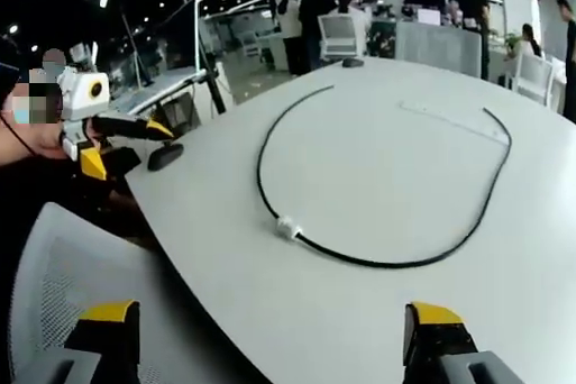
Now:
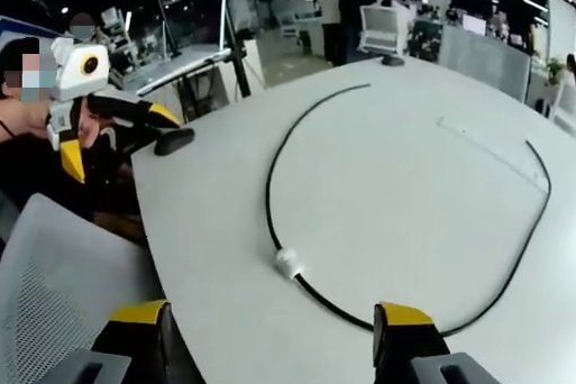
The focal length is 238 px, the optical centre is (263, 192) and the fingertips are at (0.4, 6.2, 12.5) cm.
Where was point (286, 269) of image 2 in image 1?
[287, 232]
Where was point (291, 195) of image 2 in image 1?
[280, 179]
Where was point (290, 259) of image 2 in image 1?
[288, 223]
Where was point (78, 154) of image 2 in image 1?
[98, 158]
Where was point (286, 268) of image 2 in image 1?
[287, 231]
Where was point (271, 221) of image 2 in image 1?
[266, 200]
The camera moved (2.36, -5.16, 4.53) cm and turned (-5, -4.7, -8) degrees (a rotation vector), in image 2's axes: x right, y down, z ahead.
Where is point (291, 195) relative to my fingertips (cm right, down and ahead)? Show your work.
Same point in image 1: (280, 179)
Lens distortion: small
Without the rotation = (280, 179) rotated by (5, 4.7, 8) degrees = (303, 162)
Parallax in y = 162 - 195 = -33 px
Pixels from centre = 162 - 192 = -30 px
Depth = (focal length × move down - pixels from centre × move ahead) / parallax = (238 × (-5.16) - (-30) × 4.53) / (-33) = (-1228.08 - (-135.9)) / (-33) = -1092.18 / (-33) = 33.1 cm
Right of the camera = (x - centre x) × depth / focal length = (291 - 263) × 33.1 / 238 = 3.9 cm
Down from the camera = (y - centre y) × depth / focal length = (195 - 192) × 33.1 / 238 = 0.4 cm
Offset = (right, down, depth) - fingertips = (3.9, 0.4, 33.1) - (0.4, 6.2, 12.5) = (3.5, -5.8, 20.6) cm
Between the fingers? no
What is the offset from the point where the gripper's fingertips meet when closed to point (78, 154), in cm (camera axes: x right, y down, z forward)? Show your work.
Same point in image 1: (98, 158)
Lens distortion: too large to triangulate
Depth by eye ≈ 18.8 cm
Right of the camera ≈ -19.1 cm
Down from the camera ≈ -3.9 cm
Offset = (right, down, depth) - fingertips = (-19.1, -3.9, 18.8) - (0.4, 6.2, 12.5) = (-19.5, -10.1, 6.3) cm
Between the fingers? no
